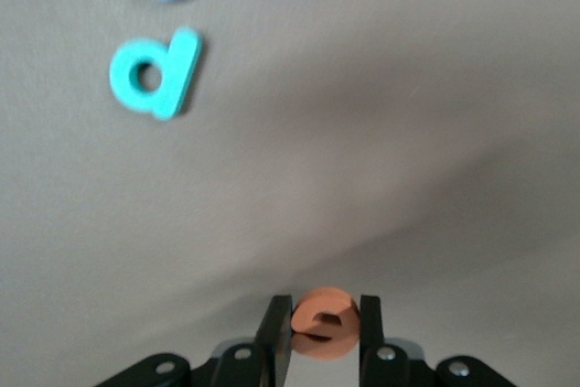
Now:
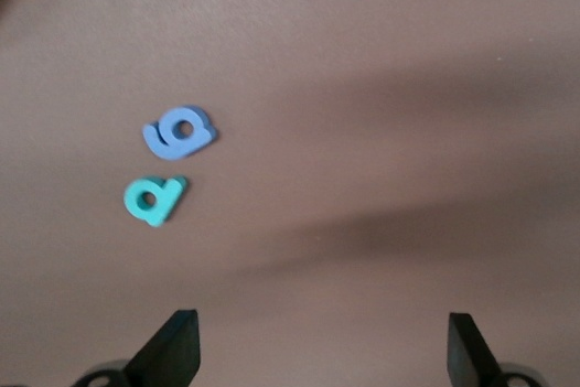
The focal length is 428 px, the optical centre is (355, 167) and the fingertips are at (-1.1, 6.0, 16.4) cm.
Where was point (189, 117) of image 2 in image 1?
out of view
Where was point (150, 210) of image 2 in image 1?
[154, 96]
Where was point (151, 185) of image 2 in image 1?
[149, 51]
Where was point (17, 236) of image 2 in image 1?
out of view
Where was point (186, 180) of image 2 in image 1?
[201, 36]
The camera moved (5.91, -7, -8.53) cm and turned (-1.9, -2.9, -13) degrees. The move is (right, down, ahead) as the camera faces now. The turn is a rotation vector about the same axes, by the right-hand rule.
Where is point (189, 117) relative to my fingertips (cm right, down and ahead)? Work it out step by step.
In image 1: out of view, so can't triangulate
Depth ≈ 22.0 cm
Right of the camera = (x - centre x) · depth / focal length = (189 - 355) · 22.0 / 428 = -8.5 cm
Down from the camera = (y - centre y) · depth / focal length = (117 - 167) · 22.0 / 428 = -2.6 cm
Offset = (right, down, depth) - fingertips = (-8.5, -2.6, 22.0) - (-1.1, 6.0, 16.4) = (-7.4, -8.6, 5.6) cm
Would the fingertips close on that exact spot? no
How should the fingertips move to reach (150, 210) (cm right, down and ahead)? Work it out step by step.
In image 1: (154, 96)
Lens distortion: small
With the camera's turn undone = (154, 96) rotated by (1.9, 2.9, 13) degrees = (200, 43)
Shift in y = 43 - 210 = -167 px
Pixels from centre = 43 - 167 = -124 px
Depth = (focal length · move down - pixels from centre · move ahead) / shift = (428 · (-7) - (-124) · (-8.53)) / (-167) = (-2996 - 1057.72) / (-167) = -4053.72 / (-167) = 24.3 cm
Right of the camera ≈ -11.8 cm
Down from the camera ≈ 2.5 cm
Offset = (right, down, depth) - fingertips = (-11.8, 2.5, 24.3) - (-1.1, 6.0, 16.4) = (-10.7, -3.5, 7.9) cm
Would the fingertips close on that exact spot? no
